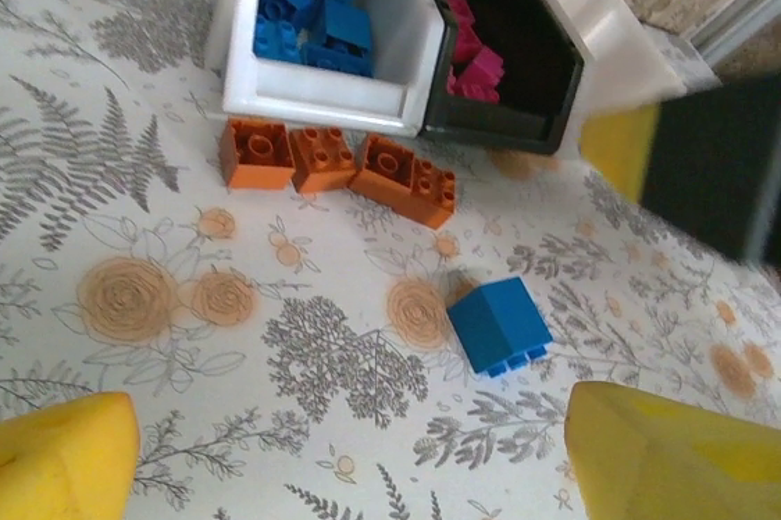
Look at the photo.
**Which piece, left or right, would the loose orange bricks land in if the picture were sliced top to bottom at a point between the loose orange bricks and the loose blue brick at column 499, row 324?**
left

**When handing tools across in bottom-to-top image order, which of the loose orange bricks or the loose blue brick at column 499, row 324 passes over last?**
the loose orange bricks

**If someone looked at this image through the back of the sheet, on which side of the loose orange bricks would they see the loose blue brick at column 499, row 324, right or left?**
left

